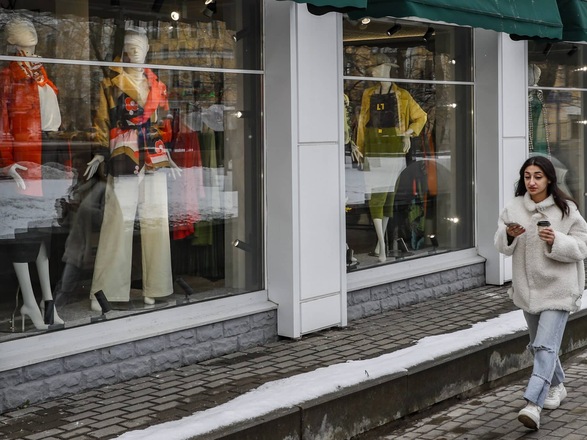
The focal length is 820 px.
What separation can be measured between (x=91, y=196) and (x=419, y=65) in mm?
4442

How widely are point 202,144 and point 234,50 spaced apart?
850mm

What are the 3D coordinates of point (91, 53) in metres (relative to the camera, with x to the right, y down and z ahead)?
(-1.48, -1.23, 6.01)

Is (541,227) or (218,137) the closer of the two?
(541,227)

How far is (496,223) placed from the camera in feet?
31.5

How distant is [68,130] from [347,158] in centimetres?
315

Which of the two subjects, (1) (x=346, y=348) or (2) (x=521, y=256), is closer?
(2) (x=521, y=256)

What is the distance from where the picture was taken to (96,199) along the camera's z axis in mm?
6184

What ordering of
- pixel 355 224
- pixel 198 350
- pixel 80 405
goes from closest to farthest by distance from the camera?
pixel 80 405
pixel 198 350
pixel 355 224

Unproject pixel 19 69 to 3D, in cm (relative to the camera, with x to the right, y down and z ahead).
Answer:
(-185, -102, 553)

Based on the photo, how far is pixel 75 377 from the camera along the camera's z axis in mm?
5574

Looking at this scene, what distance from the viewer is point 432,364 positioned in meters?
6.00

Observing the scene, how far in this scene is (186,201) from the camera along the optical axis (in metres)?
6.78

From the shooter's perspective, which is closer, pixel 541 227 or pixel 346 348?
pixel 541 227

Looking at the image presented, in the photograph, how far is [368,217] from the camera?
28.2ft

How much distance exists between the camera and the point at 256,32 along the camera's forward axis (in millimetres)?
7006

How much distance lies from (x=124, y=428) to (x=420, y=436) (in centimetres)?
200

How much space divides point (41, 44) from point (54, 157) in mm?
792

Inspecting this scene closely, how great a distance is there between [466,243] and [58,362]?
5625 mm

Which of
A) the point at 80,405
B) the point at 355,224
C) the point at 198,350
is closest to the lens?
the point at 80,405

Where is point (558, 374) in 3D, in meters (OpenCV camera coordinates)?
(1.88, 1.10, 5.83)

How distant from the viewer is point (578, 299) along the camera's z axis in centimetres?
546

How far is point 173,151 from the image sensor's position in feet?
21.9
